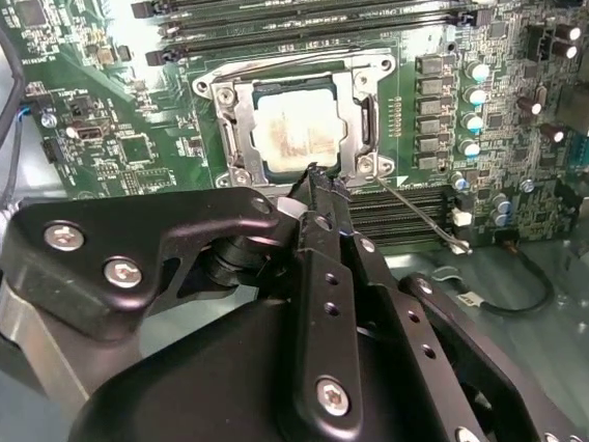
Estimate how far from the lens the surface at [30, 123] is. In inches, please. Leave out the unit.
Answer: 9.3
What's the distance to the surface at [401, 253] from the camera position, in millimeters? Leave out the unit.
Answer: 266
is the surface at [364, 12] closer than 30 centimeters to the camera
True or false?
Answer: true
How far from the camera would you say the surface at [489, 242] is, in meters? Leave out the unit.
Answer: 0.261
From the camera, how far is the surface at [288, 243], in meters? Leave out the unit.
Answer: 0.115
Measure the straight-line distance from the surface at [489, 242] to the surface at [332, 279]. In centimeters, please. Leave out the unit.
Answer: 20.4
